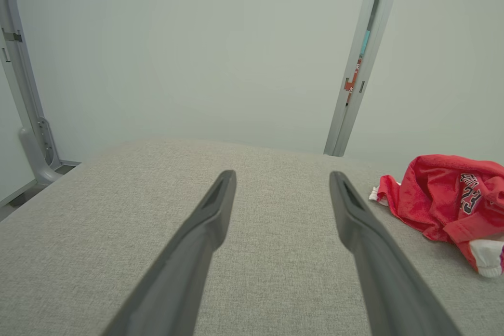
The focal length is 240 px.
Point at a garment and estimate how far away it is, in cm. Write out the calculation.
Position in the image: (462, 199)
Endpoints: (438, 240), (492, 162)
Apparent size = √((492 − 438)² + (240 − 162)²) = 95 px
True size ≈ 11.3 cm
Distance = focal length × true size ÷ apparent size = 240 × 11.3 ÷ 95 = 28.5 cm
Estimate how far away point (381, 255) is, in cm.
6.7
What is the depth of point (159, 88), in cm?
73.5
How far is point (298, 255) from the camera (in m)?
0.256
